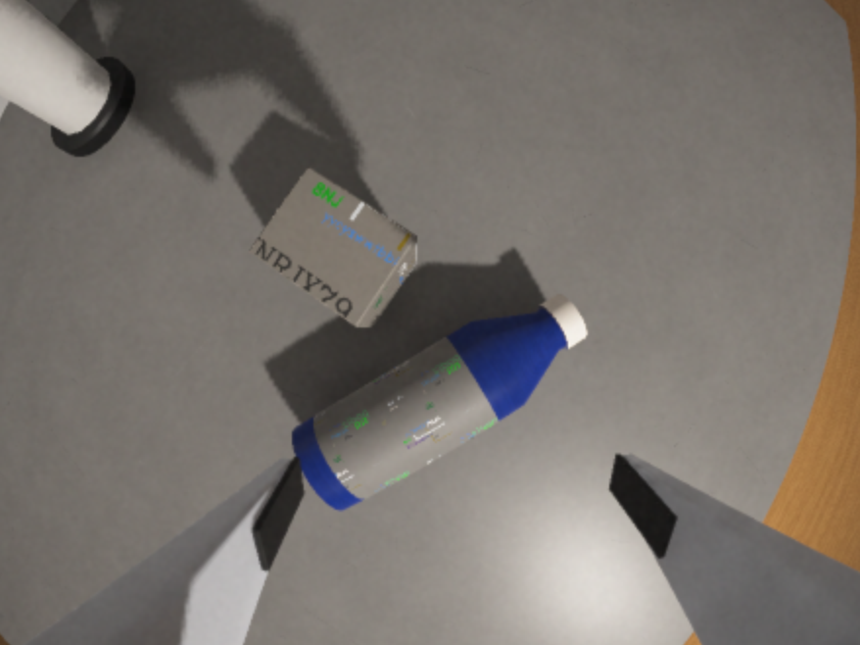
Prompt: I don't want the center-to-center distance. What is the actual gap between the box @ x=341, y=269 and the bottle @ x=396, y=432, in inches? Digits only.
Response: 1.1

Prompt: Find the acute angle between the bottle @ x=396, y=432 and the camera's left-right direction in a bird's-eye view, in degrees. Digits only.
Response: 31

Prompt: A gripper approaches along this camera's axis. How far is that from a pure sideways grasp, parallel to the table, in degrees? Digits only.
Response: 88

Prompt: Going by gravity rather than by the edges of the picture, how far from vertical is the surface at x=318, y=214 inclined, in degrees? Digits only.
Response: 90

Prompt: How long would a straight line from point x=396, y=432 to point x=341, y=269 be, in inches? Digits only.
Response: 3.3

